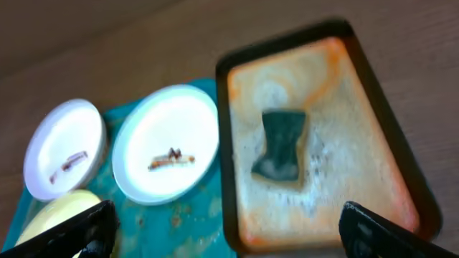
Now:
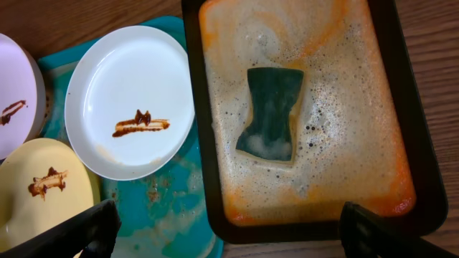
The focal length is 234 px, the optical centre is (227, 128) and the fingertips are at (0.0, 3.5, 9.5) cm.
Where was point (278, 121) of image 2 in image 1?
[287, 149]
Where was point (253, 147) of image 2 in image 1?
[266, 170]
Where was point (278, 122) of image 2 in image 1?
[287, 150]
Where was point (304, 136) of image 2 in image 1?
[310, 164]
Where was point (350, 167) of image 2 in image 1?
[354, 189]
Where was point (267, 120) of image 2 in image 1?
[278, 148]
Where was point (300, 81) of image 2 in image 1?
[303, 119]
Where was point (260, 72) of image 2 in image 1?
[271, 112]
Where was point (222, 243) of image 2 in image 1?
[236, 257]
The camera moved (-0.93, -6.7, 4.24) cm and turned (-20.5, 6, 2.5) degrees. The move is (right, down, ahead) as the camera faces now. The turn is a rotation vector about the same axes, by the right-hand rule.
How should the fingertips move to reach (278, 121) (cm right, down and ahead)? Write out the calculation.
In image 1: (287, 149)
Lens distortion: small
Without the rotation = (287, 149) rotated by (20.5, -6, -2.5) degrees = (262, 62)
Disparity in y = 62 − 121 = -59 px
Pixels from centre = 62 − 128 = -66 px
Depth = (focal length × move down − pixels from centre × move ahead) ÷ disparity = (234 × (-6.7) − (-66) × 4.24) ÷ (-59) = (-1567.8 − (-279.84)) ÷ (-59) = -1287.96 ÷ (-59) = 21.8 cm
Right of the camera = (x − centre x) × depth ÷ focal length = (278 − 227) × 21.8 ÷ 234 = 4.8 cm
Down from the camera = (y − centre y) × depth ÷ focal length = (121 − 128) × 21.8 ÷ 234 = -0.7 cm
Offset = (right, down, depth) − fingertips = (4.8, -0.7, 21.8) − (0.0, 3.5, 9.5) = (4.8, -4.2, 12.3) cm
Between the fingers? no
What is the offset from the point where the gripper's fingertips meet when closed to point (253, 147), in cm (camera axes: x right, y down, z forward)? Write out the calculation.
In image 1: (266, 170)
Lens distortion: small
Without the rotation = (266, 170) rotated by (20.5, -6, -2.5) degrees = (241, 84)
Disparity in y = 84 − 147 = -63 px
Pixels from centre = 84 − 128 = -44 px
Depth = (focal length × move down − pixels from centre × move ahead) ÷ disparity = (234 × (-6.7) − (-44) × 4.24) ÷ (-63) = (-1567.8 − (-186.56)) ÷ (-63) = -1381.24 ÷ (-63) = 21.9 cm
Right of the camera = (x − centre x) × depth ÷ focal length = (253 − 227) × 21.9 ÷ 234 = 2.4 cm
Down from the camera = (y − centre y) × depth ÷ focal length = (147 − 128) × 21.9 ÷ 234 = 1.8 cm
Offset = (right, down, depth) − fingertips = (2.4, 1.8, 21.9) − (0.0, 3.5, 9.5) = (2.4, -1.7, 12.4) cm
Between the fingers? no
